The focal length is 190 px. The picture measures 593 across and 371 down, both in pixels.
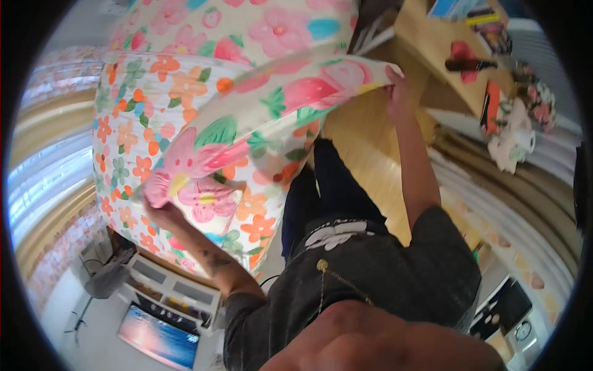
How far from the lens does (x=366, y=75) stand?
0.30 metres

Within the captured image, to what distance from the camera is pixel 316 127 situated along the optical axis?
29.75 inches

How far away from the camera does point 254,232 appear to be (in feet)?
3.03

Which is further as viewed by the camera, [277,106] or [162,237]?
[162,237]

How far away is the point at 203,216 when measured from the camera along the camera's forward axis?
2.427ft

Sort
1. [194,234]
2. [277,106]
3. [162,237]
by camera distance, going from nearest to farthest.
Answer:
[277,106]
[194,234]
[162,237]

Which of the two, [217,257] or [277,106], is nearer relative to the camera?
[277,106]

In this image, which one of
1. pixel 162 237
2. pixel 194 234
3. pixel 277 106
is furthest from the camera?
pixel 162 237

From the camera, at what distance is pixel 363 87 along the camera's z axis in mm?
302

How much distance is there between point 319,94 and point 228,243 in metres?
0.87

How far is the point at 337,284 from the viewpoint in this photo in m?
0.20

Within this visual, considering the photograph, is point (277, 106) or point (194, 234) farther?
point (194, 234)

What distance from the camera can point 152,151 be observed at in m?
0.73

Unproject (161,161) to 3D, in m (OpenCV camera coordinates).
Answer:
(-0.313, -0.066, 0.351)

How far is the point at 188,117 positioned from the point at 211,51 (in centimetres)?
30.9

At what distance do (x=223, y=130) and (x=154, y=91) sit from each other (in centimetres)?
69.2

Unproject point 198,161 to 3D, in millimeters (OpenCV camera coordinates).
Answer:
(-191, -55, 323)

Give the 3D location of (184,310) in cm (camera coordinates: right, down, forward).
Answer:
(-120.0, 126.7, 143.5)

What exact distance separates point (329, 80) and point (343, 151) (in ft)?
3.32

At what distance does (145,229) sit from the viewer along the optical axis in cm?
93.1

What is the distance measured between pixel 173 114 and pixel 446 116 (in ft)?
5.48

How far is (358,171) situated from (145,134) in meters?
1.37

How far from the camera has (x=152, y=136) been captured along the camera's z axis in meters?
0.71
